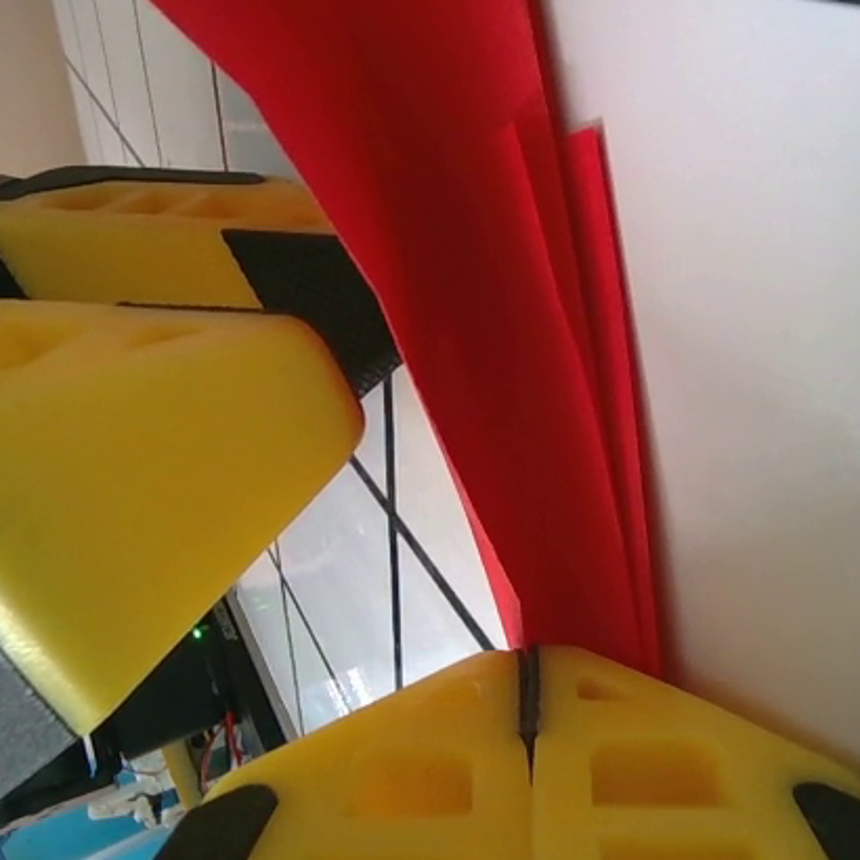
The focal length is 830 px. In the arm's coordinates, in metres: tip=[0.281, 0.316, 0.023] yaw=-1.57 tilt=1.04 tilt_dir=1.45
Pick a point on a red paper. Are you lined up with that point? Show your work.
Red paper: pixel (361, 3)
Going straight down, the gripper lands at: (614, 661)
Gap right in the image ≈ -0.026 m
Gap up in the image ≈ 0.073 m
Image right, in the arm's axes = (cos(yaw), sin(yaw)) = (cos(-1.57), sin(-1.57)) = (0.001, -1.000)
Image up, in the arm's axes = (-sin(yaw), cos(yaw)) = (1.000, 0.001)
Move = gap right × image right + gap up × image up = -0.026 × (0.001, -1.000) + 0.073 × (1.000, 0.001) = (0.073, 0.026) m
Target = tip + move = (0.281, 0.316) + (0.073, 0.026) = (0.354, 0.342) m
Distance to move = √(0.073² + 0.026²) = 0.077 m
Lined up (within 0.02 m)? 0.077 ≥ 0.02, so no
